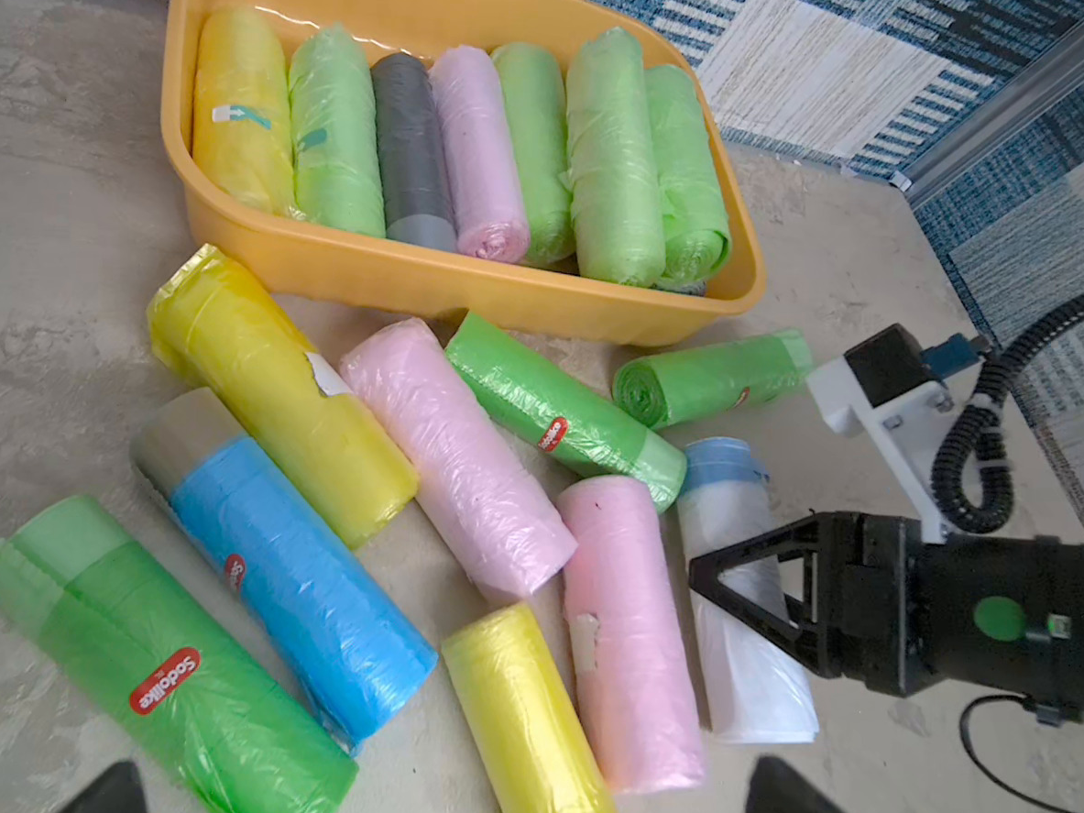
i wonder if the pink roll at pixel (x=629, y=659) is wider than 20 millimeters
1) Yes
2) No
1)
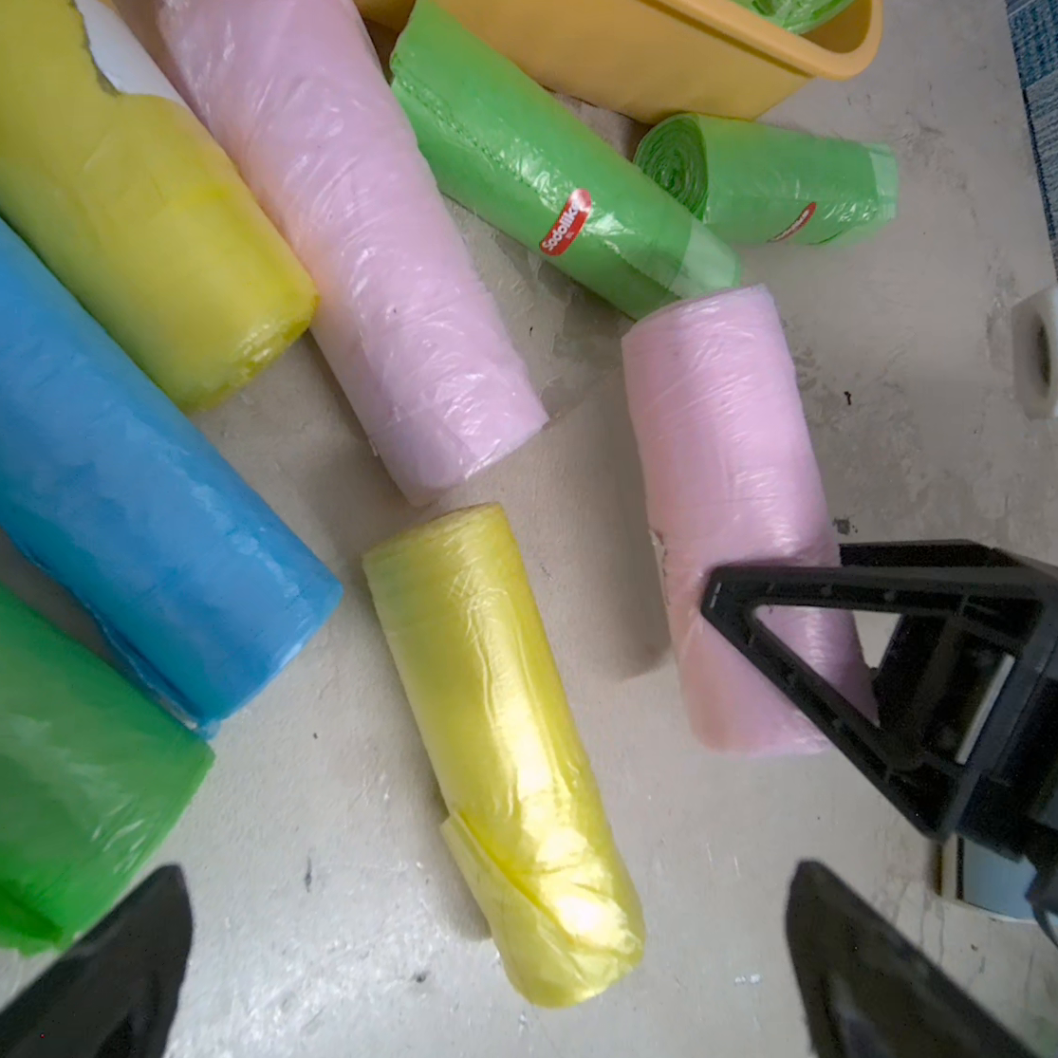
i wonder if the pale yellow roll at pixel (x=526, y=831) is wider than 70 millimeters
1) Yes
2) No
2)
